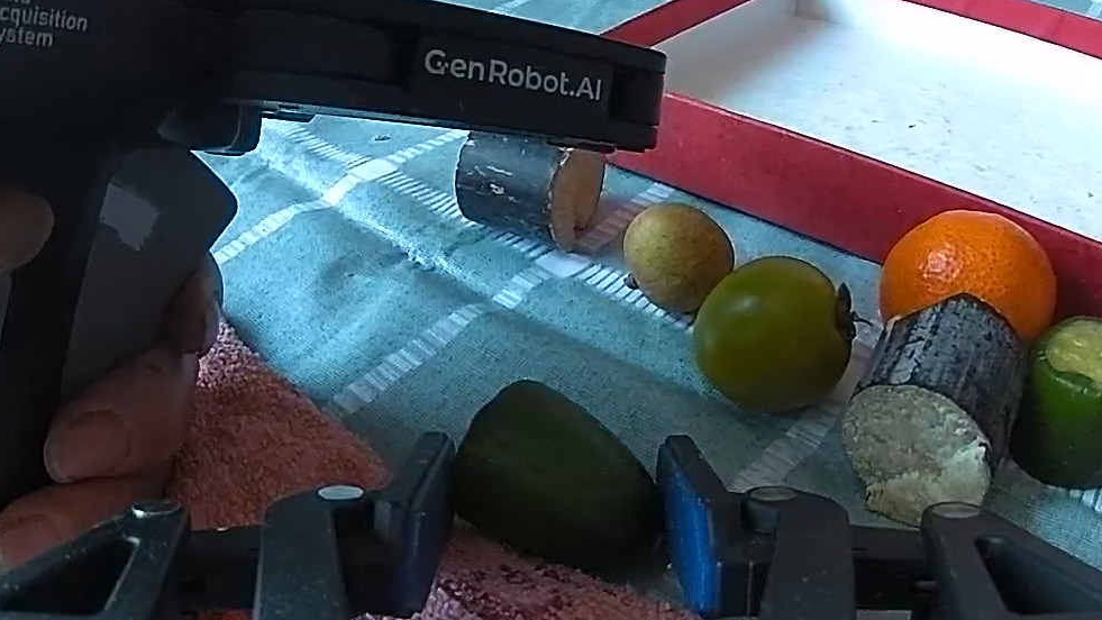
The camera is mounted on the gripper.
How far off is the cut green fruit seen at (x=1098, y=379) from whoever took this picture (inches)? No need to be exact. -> The range from the camera to the cut green fruit seen at (x=1098, y=379) is 6 in.
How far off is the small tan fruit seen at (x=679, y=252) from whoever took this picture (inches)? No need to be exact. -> The range from the camera to the small tan fruit seen at (x=679, y=252) is 8 in.
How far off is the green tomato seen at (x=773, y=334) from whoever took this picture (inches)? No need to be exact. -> The range from the camera to the green tomato seen at (x=773, y=334) is 7 in.
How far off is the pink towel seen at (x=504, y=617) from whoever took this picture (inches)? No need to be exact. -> The range from the camera to the pink towel seen at (x=504, y=617) is 5 in.
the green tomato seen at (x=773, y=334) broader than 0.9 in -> yep
